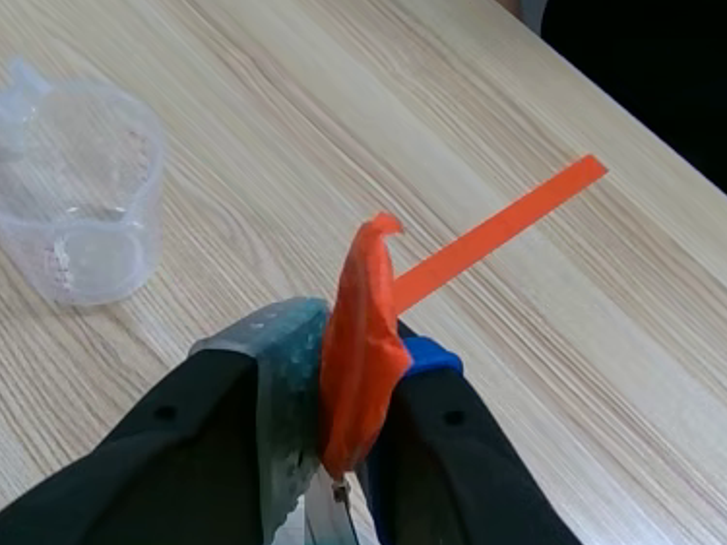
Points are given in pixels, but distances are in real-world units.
how far between pixel column 658, row 220 and pixel column 363, row 12
Answer: 26.6 centimetres
Looking at this photo, what's the depth of pixel column 293, row 274?
Answer: 44.2 centimetres
Q: distance between pixel column 481, row 97 and pixel column 247, row 173?
Answer: 18.3 centimetres
